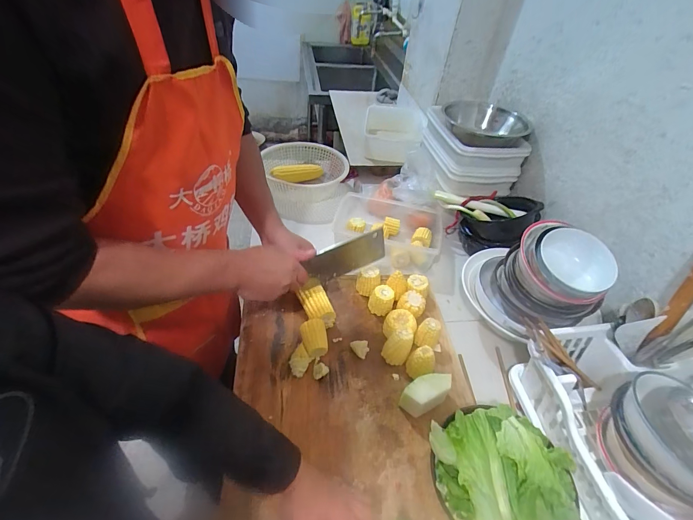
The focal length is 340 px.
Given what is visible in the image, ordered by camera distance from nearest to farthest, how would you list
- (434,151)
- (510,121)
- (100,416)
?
(100,416)
(510,121)
(434,151)

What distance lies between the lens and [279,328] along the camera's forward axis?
0.759m

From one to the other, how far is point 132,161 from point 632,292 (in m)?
0.914

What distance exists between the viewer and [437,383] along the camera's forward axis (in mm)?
610

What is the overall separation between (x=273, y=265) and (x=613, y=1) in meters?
0.848

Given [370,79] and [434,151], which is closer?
[434,151]

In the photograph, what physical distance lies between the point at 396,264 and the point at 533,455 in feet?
1.814

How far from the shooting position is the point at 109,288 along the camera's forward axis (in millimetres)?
410

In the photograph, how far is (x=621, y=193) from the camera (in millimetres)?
721

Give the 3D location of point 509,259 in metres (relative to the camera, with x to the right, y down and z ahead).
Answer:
(0.373, -0.001, 0.779)

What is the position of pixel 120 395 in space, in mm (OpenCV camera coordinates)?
(-204, 123, 309)

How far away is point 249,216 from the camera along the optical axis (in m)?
0.818

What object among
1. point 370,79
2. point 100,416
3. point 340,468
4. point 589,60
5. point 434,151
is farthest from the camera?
point 370,79

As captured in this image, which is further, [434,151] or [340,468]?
[434,151]

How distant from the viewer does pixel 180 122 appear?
17.58 inches

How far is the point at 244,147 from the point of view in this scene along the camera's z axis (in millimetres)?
781

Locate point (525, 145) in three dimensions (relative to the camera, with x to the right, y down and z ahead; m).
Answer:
(0.488, -0.311, 0.930)

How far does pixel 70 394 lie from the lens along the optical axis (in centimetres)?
25.4

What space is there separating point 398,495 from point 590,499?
295mm

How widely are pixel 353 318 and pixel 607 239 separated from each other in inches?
23.42

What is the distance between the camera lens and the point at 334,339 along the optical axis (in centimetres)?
73.6

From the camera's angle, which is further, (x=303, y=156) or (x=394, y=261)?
(x=303, y=156)

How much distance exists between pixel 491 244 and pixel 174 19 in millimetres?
807
